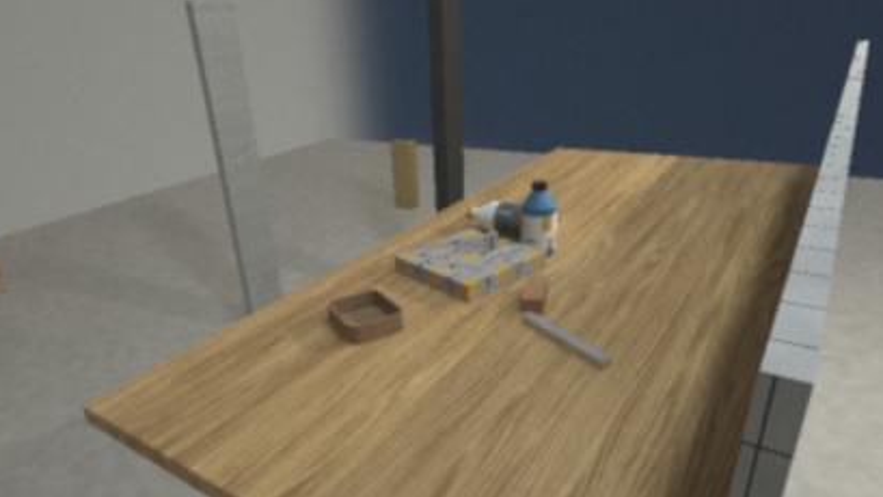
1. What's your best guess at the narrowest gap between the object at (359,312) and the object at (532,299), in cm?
19.3 cm
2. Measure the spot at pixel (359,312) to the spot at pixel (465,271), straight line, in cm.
20.5 cm
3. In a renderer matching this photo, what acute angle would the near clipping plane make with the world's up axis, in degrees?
21 deg
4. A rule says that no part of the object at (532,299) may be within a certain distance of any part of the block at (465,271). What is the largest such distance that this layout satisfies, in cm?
3.1 cm
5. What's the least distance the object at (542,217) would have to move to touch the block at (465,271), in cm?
1.6 cm
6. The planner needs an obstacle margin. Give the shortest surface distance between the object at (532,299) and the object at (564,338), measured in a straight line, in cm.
2.3 cm
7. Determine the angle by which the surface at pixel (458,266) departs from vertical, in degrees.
89 deg
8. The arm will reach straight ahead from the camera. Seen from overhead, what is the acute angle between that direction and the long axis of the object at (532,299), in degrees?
15 deg
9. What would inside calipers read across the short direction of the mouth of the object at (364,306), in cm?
8.8 cm
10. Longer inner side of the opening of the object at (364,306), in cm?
10.1 cm
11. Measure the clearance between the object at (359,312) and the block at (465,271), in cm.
11.4 cm
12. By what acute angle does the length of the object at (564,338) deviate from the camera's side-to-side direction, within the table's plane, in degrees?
58 deg
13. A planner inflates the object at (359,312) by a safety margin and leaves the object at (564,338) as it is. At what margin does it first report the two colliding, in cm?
18.6 cm
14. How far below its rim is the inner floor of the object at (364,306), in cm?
2.9 cm
